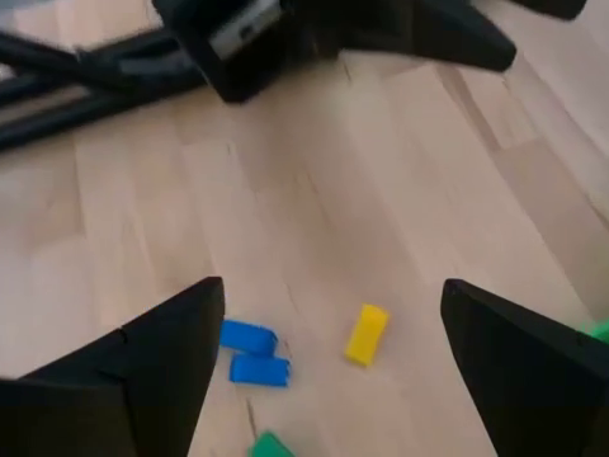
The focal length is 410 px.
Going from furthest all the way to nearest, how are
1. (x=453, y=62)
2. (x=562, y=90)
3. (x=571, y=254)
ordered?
(x=562, y=90)
(x=571, y=254)
(x=453, y=62)

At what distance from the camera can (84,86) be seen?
1.149 feet

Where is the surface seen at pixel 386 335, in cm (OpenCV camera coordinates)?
(5.7, 7.4, 28.5)

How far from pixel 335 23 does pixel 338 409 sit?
227 mm

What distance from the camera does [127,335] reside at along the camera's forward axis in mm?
71

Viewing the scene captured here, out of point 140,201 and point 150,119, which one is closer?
point 140,201

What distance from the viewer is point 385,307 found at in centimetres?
29.2

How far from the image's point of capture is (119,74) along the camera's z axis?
361mm

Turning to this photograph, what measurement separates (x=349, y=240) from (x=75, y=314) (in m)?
0.22

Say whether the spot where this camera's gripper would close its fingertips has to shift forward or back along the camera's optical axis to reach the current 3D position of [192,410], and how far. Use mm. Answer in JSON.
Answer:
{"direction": "back", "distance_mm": 25}

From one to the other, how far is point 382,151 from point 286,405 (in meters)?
0.21

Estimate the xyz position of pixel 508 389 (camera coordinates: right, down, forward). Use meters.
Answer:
(0.039, 0.031, 0.078)

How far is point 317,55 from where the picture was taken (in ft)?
1.27

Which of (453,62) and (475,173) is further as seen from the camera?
(475,173)

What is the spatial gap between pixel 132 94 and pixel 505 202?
33.3cm

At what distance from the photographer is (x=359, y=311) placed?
0.959 ft

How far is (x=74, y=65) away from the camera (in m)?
0.33

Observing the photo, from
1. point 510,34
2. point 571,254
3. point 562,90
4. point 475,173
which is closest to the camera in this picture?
point 571,254

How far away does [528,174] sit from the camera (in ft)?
1.06

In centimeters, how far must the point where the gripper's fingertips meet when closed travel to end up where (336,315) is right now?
18.9

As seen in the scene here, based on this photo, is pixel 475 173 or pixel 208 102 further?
pixel 208 102

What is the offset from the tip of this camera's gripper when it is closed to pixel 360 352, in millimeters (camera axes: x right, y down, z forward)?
(27, 62, 160)

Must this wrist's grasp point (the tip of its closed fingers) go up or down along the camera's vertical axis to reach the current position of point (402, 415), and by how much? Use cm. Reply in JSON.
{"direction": "down", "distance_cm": 10.2}

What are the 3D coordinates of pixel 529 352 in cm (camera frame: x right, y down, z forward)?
(4.0, 2.2, 7.2)

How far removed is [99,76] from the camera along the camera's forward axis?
1.152 feet

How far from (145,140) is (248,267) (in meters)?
0.16

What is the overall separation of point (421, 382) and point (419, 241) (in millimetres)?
100
